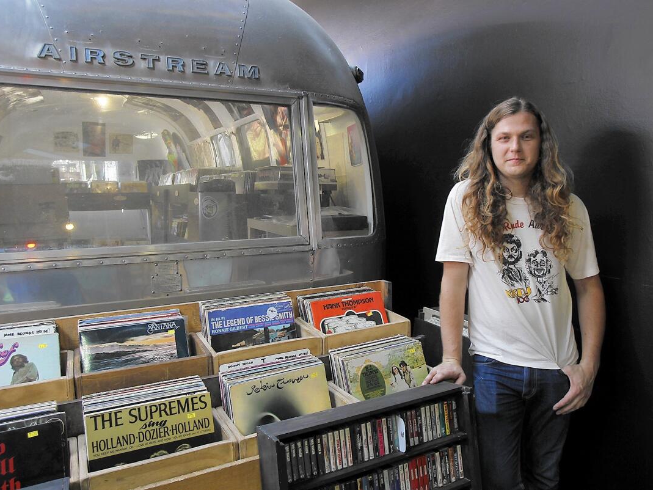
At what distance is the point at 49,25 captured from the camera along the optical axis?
2592 millimetres

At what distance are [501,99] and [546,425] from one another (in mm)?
2074

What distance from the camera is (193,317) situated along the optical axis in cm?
268

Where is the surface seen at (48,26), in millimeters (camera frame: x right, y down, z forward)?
(-1410, -1108, 2592)

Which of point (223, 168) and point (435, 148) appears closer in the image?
point (223, 168)

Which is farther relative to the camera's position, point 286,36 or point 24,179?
point 286,36

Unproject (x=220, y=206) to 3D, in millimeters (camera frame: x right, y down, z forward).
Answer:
(-628, -227, 3010)

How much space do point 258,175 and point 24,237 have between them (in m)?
1.28

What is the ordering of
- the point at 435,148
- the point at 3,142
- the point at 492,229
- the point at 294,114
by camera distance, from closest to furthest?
1. the point at 492,229
2. the point at 3,142
3. the point at 294,114
4. the point at 435,148

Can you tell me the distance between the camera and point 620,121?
2.38 metres

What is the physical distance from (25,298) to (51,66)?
1.18 metres

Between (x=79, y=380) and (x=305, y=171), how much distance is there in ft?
5.68

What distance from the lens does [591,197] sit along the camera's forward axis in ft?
8.37

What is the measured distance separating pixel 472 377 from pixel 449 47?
2.45 metres

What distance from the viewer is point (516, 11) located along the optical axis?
3.03m

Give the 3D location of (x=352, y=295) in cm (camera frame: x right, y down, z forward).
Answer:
(15, 29, 287)

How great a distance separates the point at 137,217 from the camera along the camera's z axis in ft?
9.21

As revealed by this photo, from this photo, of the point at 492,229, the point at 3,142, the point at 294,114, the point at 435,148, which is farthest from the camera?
the point at 435,148

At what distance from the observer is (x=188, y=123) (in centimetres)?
293

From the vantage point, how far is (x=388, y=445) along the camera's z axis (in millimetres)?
1776

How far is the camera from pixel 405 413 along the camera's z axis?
69.8 inches

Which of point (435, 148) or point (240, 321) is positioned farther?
point (435, 148)

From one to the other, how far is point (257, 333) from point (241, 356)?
0.81ft
